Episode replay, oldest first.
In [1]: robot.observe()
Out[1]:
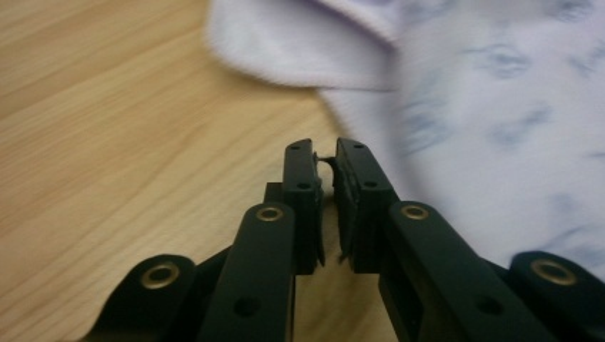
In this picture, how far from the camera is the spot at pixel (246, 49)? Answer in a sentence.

The picture puts the spot at pixel (246, 49) at a depth of 135 mm.

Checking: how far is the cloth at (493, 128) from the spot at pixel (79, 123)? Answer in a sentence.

Going straight from the cloth at (493, 128) to the spot at pixel (79, 123) covers 161 mm.

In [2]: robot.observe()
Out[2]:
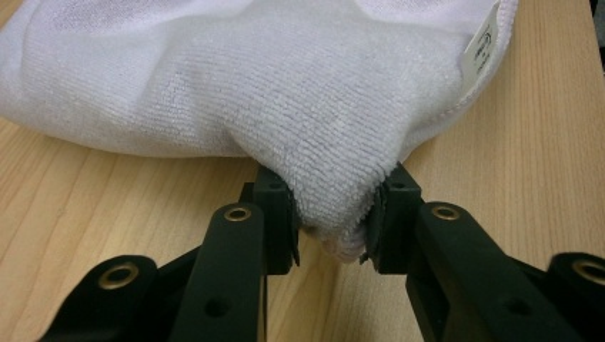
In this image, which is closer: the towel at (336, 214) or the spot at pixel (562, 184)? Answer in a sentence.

Comparing the towel at (336, 214) with the spot at pixel (562, 184), the nearer to the camera is the towel at (336, 214).

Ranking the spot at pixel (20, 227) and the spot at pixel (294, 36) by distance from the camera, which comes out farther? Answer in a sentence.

Out of the spot at pixel (20, 227) and the spot at pixel (294, 36), the one further from the camera is the spot at pixel (20, 227).

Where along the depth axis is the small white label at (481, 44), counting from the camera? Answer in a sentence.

From the viewpoint of this photo, the small white label at (481, 44) is 104 mm away.

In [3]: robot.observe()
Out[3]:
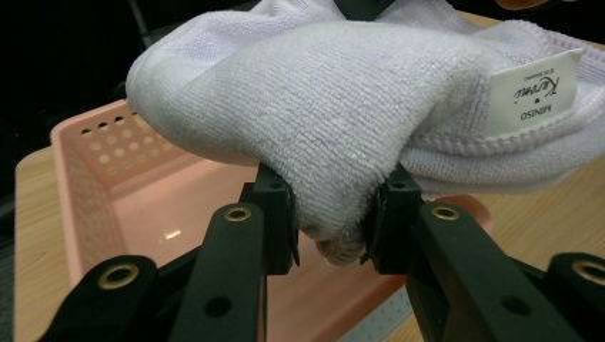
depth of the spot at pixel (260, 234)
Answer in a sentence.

Relative to the camera, the spot at pixel (260, 234) sits at a depth of 67 mm.

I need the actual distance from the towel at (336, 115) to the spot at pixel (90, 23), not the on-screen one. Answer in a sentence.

distance from the towel at (336, 115) to the spot at pixel (90, 23) is roughly 1926 mm

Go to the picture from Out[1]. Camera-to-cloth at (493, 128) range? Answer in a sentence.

The camera is separated from the cloth at (493, 128) by 103 mm.

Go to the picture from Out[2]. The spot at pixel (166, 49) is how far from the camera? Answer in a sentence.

The depth of the spot at pixel (166, 49) is 103 mm.

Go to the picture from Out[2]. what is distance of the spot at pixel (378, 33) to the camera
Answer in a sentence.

The spot at pixel (378, 33) appears at a camera distance of 97 mm.

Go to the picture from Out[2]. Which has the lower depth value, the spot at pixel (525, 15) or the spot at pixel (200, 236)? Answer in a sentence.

Comparing the spot at pixel (525, 15) with the spot at pixel (200, 236), the nearer to the camera is the spot at pixel (200, 236).

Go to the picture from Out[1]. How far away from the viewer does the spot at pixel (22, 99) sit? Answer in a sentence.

The picture puts the spot at pixel (22, 99) at a depth of 137 mm.

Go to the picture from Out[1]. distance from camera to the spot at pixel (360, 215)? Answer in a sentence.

The spot at pixel (360, 215) appears at a camera distance of 78 mm.

